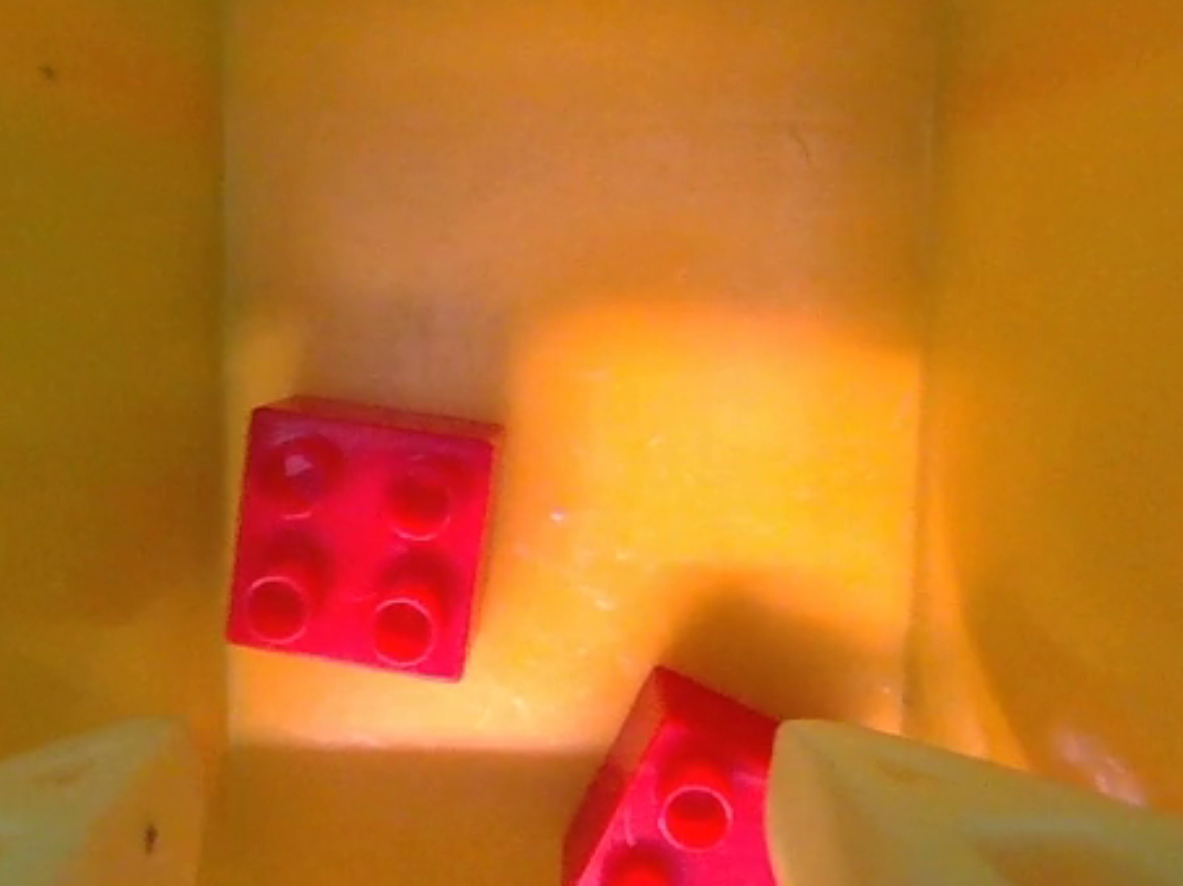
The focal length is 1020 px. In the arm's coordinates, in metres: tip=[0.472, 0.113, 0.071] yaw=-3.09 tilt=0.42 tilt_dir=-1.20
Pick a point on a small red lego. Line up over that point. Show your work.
Small red lego: pixel (365, 500)
Where the gripper would land: (530, 608)
Error right in the picture ≈ -0.019 m
Error up in the picture ≈ 0.019 m
Picture right, in the arm's axes = (cos(yaw), sin(yaw)) = (cos(-3.09), sin(-3.09)) = (-0.999, -0.052)
Picture up, in the arm's axes = (-sin(yaw), cos(yaw)) = (0.052, -0.999)
Move = error right · picture right + error up · picture up = -0.019 · (-0.999, -0.052) + 0.019 · (0.052, -0.999) = (0.020, -0.018) m
Goal = tip + move = (0.472, 0.113) + (0.020, -0.018) = (0.492, 0.095) m
Length of the move = √(0.020² + (-0.018)²) = 0.027 m
Lined up to begin with (within 0.02 m)? 0.027 ≥ 0.02, so no
